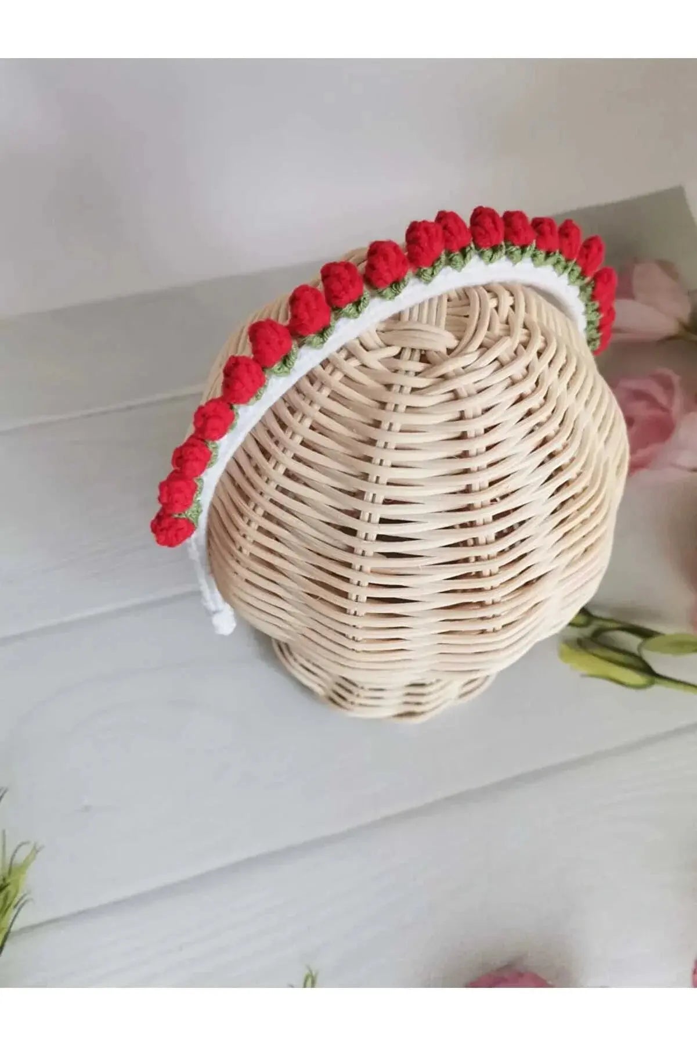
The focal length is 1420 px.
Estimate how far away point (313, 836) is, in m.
0.593
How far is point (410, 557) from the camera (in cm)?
47.6
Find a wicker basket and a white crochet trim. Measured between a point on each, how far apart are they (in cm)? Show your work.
Wicker basket: at (410, 462), depth ≈ 46.3 cm
White crochet trim: at (336, 342), depth ≈ 45.8 cm
Offset in the image plane ≈ 4.5 cm
Depth offset = 46.3 - 45.8 = 0.5 cm
Distance = √(offset in the image plane² + depth offset²) = √(4.5² + 0.5²) = 4.5 cm
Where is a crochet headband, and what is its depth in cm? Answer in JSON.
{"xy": [351, 317], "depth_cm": 45.4}
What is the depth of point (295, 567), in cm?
49.0
